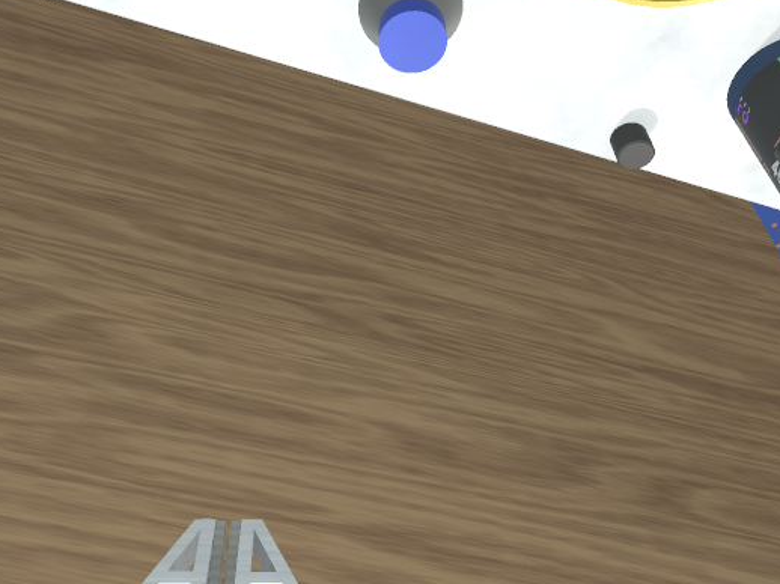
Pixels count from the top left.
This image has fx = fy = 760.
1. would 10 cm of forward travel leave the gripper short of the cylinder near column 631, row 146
yes
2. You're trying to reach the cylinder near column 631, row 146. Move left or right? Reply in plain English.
From the hand's current position, the cylinder near column 631, row 146 is to the right.
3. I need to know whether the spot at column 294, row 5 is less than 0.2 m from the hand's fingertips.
no
